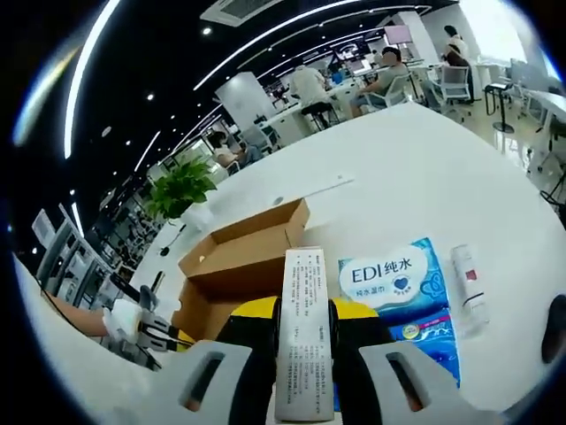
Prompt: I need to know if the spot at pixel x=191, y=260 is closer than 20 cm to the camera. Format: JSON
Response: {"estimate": false}

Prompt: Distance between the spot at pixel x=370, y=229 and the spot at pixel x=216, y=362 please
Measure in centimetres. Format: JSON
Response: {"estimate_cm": 33.3}

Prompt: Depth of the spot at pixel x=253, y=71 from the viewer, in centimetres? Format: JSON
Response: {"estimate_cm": 433.6}

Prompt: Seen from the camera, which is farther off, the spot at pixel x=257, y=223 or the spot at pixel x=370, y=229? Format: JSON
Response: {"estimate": "spot at pixel x=257, y=223"}

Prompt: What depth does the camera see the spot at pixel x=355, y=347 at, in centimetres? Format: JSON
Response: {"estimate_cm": 6.1}

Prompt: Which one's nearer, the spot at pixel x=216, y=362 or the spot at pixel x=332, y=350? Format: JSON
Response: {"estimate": "spot at pixel x=216, y=362"}

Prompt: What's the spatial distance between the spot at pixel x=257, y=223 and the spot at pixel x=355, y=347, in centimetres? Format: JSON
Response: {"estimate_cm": 39.4}

